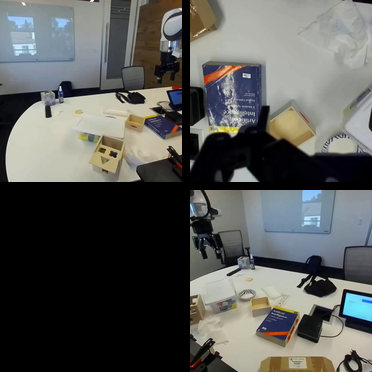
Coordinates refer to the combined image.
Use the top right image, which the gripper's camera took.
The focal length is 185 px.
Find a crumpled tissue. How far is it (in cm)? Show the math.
Pixel: (344, 32)
Opposite edges: (322, 13), (363, 66)
Span in the image = sqrt((363 - 322)^2 + (66 - 13)^2) = 67 px
Actual span ≈ 21.2 cm
Distance = focal length * actual span / span in the image = 185 * 21.2 / 67 = 58.5 cm
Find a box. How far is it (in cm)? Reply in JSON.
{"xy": [290, 125], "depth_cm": 68.6}
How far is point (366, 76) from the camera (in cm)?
60.7
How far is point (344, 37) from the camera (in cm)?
55.9
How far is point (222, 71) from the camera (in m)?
0.585
